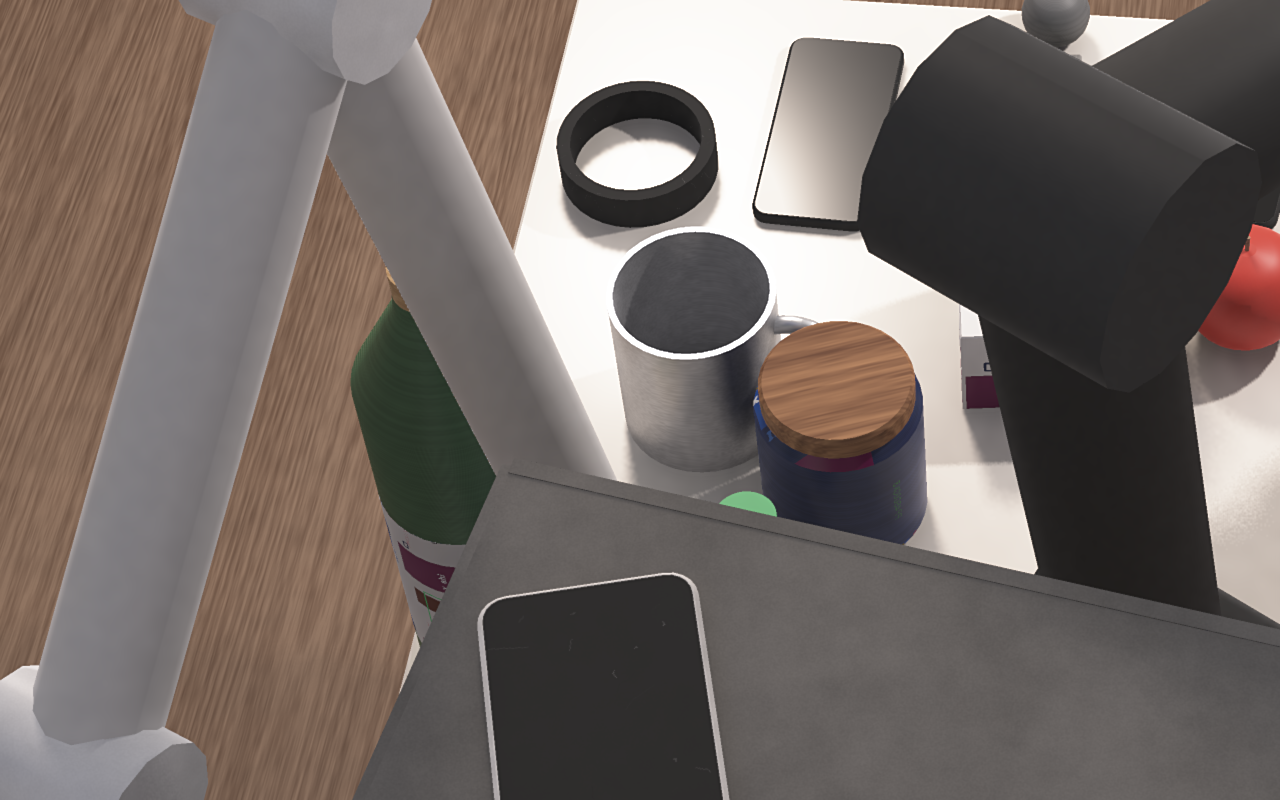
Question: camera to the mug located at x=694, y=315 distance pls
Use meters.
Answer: Roughly 1.81 m.

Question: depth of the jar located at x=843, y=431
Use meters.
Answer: Roughly 1.66 m.

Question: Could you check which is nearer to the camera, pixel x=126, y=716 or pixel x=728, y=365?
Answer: I'd say pixel x=126, y=716.

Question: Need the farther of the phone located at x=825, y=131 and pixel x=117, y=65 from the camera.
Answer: It would be pixel x=117, y=65.

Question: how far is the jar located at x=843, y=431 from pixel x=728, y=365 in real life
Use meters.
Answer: I'd say 0.09 m.

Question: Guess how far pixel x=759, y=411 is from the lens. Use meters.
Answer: Looks like 1.69 m.

